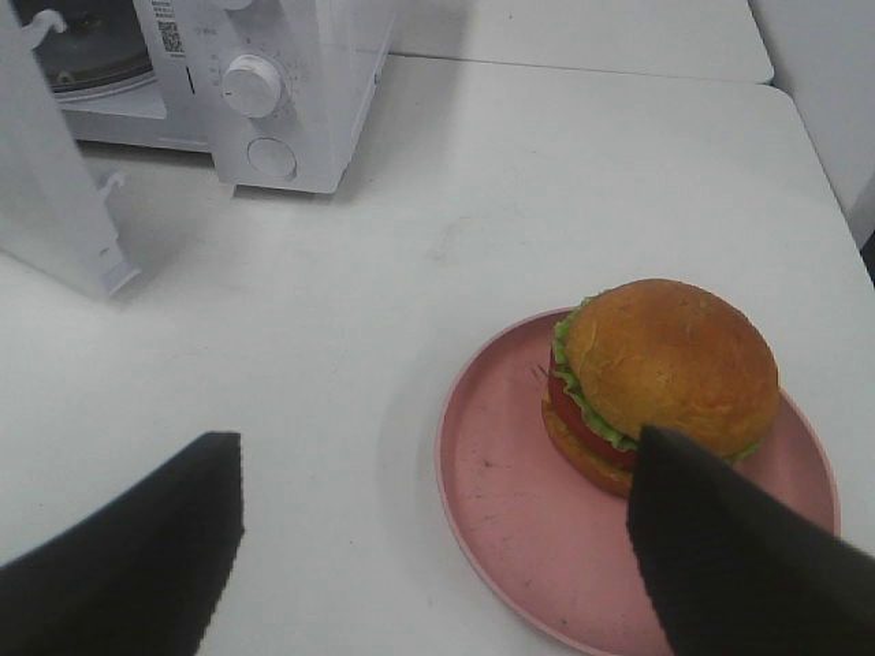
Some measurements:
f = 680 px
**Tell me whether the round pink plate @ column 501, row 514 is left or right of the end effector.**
right

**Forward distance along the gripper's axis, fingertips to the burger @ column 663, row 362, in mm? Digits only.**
189

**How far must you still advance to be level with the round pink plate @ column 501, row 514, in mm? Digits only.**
205

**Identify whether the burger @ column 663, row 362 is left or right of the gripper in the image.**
right

